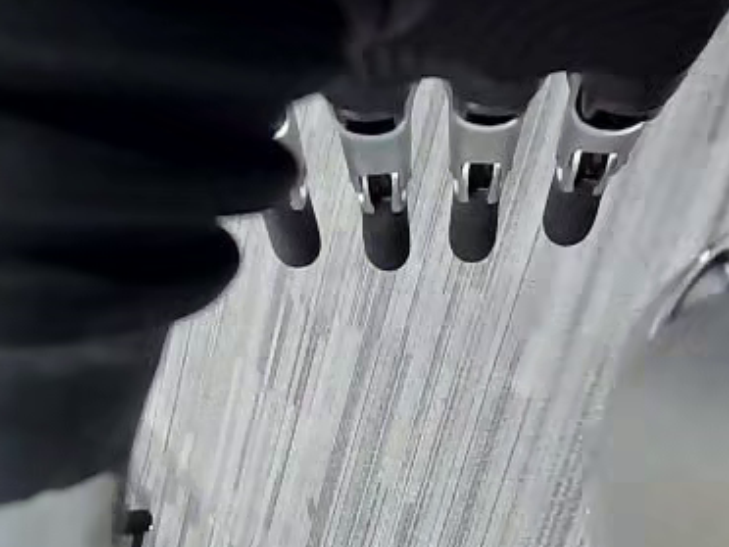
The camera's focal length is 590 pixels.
closest to lens, point column 649, row 251 or point column 245, row 467: Point column 649, row 251.
measured depth of point column 561, row 371: 644 millimetres.
spatial distance point column 649, row 251 to point column 32, row 259: 628 millimetres.
distance from camera to point column 388, row 42: 72 millimetres.
further back: point column 414, row 273 or point column 465, row 218: Point column 414, row 273.
viewer distance to point column 32, row 259: 52 millimetres.
